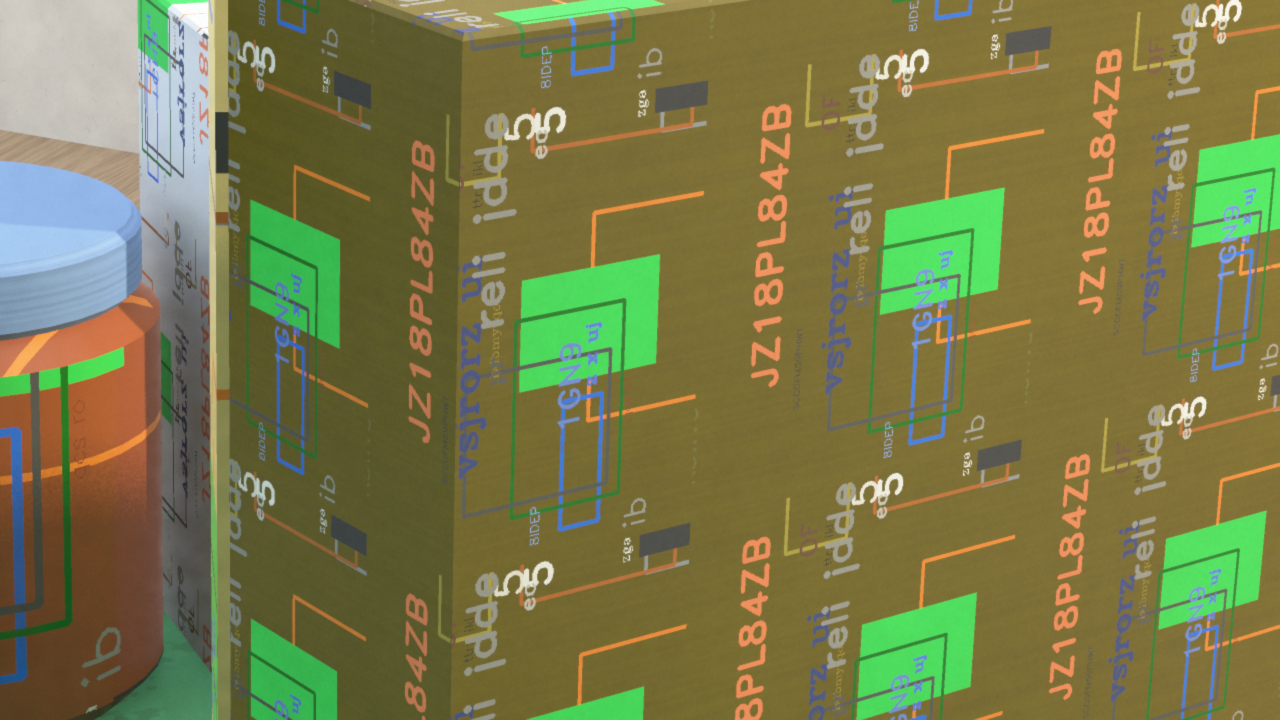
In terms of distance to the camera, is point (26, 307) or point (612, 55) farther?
point (26, 307)

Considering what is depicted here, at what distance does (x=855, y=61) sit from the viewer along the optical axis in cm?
46.6

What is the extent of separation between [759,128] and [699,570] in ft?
0.197

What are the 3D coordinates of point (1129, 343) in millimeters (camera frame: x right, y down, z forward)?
(71, -2, 514)

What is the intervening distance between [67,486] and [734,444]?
23.2 cm

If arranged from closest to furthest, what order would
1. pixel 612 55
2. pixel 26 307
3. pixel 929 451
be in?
1. pixel 612 55
2. pixel 929 451
3. pixel 26 307

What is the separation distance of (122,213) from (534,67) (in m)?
0.269

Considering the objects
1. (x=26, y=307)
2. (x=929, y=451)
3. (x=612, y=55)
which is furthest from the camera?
(x=26, y=307)

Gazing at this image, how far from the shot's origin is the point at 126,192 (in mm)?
4169

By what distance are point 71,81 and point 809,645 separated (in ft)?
12.926

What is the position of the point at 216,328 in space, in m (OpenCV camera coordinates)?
(-0.069, -0.005, 0.581)

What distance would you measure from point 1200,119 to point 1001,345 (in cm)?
4.6

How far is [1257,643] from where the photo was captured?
55.1cm

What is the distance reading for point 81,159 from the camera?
4297 mm

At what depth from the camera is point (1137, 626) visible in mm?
533

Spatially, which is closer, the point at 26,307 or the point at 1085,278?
the point at 1085,278

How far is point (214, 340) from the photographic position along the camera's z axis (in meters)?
0.591

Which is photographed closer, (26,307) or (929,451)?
(929,451)

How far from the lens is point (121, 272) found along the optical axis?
0.676 metres

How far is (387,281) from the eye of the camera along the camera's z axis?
17.65 inches

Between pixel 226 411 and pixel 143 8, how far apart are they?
15.9 cm

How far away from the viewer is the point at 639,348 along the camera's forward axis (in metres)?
0.457

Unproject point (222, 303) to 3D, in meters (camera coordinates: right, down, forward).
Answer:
(-0.068, -0.009, 0.580)
